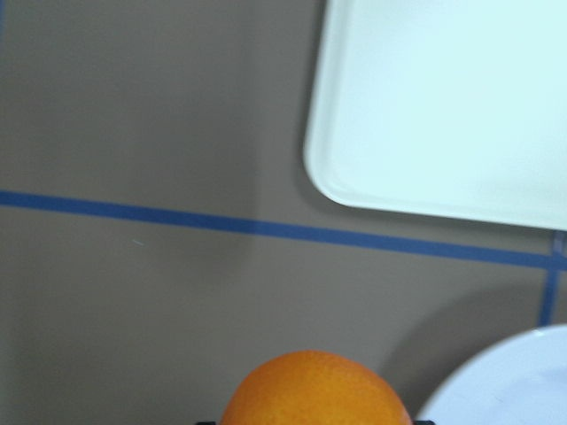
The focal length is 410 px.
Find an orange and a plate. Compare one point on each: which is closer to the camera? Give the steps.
Orange: pixel (310, 387), depth ≈ 13.8 cm
Plate: pixel (512, 382), depth ≈ 28.3 cm
Depths: 13.8 < 28.3
Answer: orange
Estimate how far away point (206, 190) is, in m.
0.279
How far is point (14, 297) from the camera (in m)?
0.274
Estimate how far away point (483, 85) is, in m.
0.284
